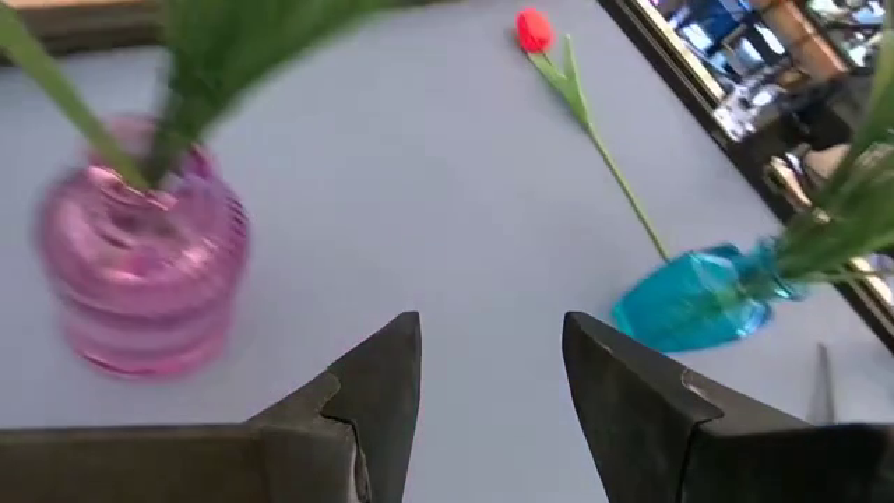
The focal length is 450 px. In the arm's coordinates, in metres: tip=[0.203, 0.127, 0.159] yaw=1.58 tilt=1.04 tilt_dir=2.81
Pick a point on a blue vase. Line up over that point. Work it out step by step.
Blue vase: at (696, 306)
Spot straight below the gripper: (310, 452)
Gap right in the image ≈ 0.231 m
Gap up in the image ≈ 0.104 m
Image right, in the arm's axes = (cos(yaw), sin(yaw)) = (cos(1.58), sin(1.58)) = (-0.009, 1.000)
Image up, in the arm's axes = (-sin(yaw), cos(yaw)) = (-1.000, -0.009)
Move = gap right * image right + gap up * image up = 0.231 * (-0.009, 1.000) + 0.104 * (-1.000, -0.009) = (-0.106, 0.230) m
Goal = tip + move = (0.203, 0.127) + (-0.106, 0.230) = (0.097, 0.357) m
Length of the move = sqrt((-0.106)^2 + 0.230^2) = 0.253 m
Lined up already (within 0.02 m)? 0.253 >= 0.02, so no
